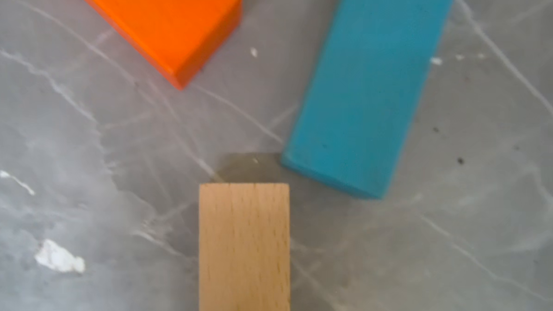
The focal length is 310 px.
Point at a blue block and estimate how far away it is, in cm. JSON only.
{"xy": [360, 101], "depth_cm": 8.7}
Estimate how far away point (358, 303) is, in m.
0.101
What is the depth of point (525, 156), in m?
0.103
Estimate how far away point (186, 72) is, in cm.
9.2
